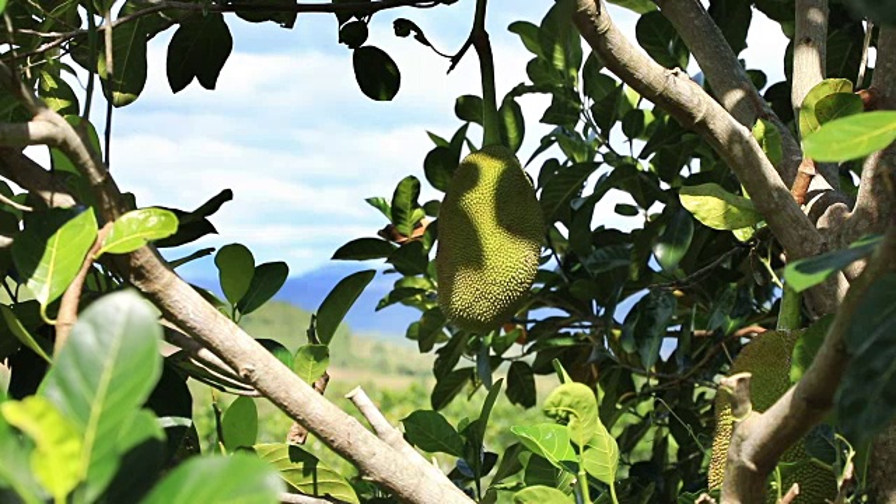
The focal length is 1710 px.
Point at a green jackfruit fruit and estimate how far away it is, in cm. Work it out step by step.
Pixel: (487, 240)
Edge pixels: (476, 332), (497, 146)
Apparent size = √((497 − 476)² + (332 − 146)²) = 187 px
Actual size ≈ 33.3 cm
Distance from the camera = focal length × actual size ÷ apparent size = 1710 × 33.3 ÷ 187 = 304.5 cm
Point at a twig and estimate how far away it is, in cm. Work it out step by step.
Pixel: (76, 293)
Edge pixels: (53, 353), (107, 223)
Apparent size = √((107 − 53)² + (353 − 223)²) = 141 px
Actual size ≈ 14.4 cm
Distance from the camera = focal length × actual size ÷ apparent size = 1710 × 14.4 ÷ 141 = 174.6 cm
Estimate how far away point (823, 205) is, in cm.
254.2
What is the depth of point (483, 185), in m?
3.047
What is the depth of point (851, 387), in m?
1.563
